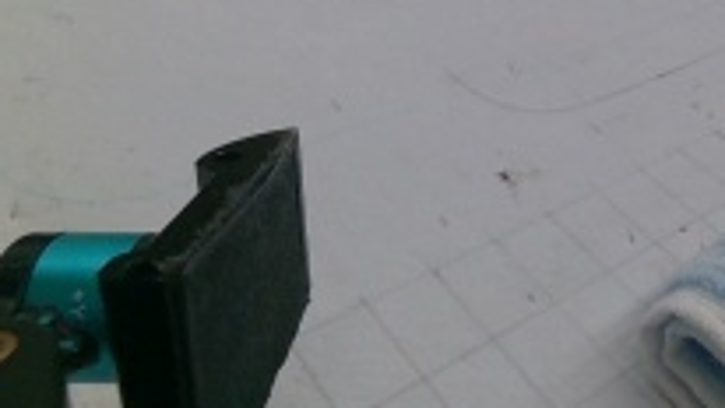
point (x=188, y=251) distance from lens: 74mm.
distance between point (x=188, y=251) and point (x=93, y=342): 14mm.
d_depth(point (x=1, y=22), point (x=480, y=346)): 83mm.
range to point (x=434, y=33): 275mm.
